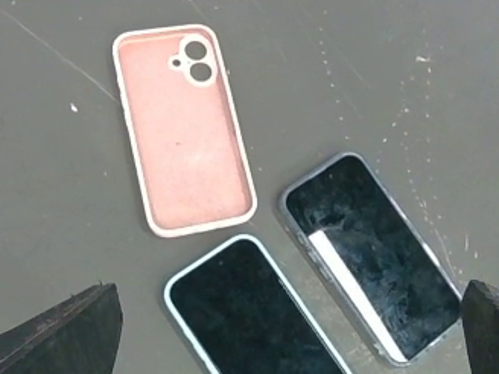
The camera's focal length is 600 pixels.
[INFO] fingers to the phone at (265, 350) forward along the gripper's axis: 0.107 m
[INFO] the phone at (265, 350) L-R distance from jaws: 0.015 m to the left
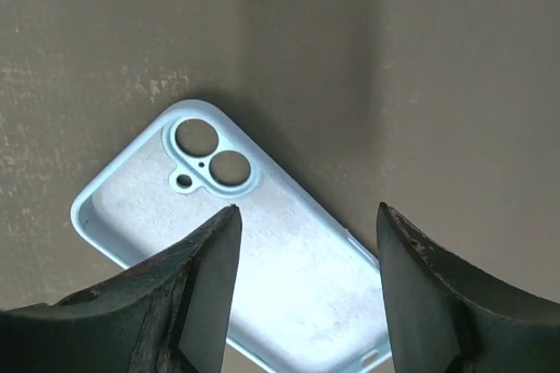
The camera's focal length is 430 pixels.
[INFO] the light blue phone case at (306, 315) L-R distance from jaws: 0.003 m to the left
